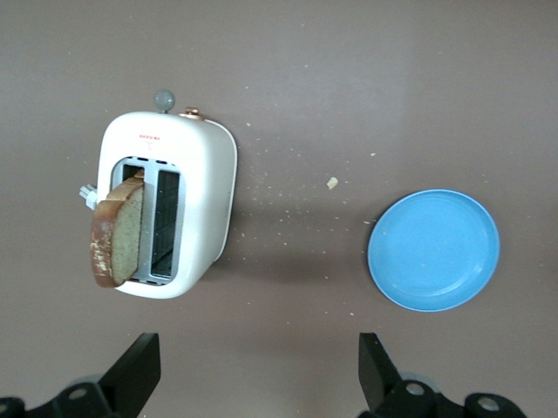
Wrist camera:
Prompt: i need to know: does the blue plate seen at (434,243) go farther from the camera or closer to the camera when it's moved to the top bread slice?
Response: closer

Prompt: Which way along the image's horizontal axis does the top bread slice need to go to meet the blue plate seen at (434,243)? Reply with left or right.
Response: right

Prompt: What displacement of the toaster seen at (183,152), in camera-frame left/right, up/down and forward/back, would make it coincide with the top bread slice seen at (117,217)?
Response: left: 5.2 centimetres, then down: 7.1 centimetres, then back: 4.5 centimetres

